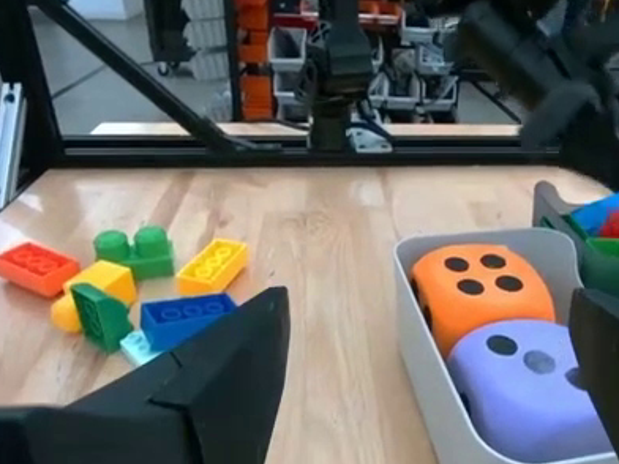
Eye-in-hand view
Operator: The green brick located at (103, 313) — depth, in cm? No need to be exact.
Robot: about 35 cm
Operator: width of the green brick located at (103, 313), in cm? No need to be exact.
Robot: about 4 cm
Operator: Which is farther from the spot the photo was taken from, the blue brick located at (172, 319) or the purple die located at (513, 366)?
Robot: the blue brick
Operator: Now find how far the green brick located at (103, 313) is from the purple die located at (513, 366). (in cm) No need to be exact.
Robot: about 28 cm
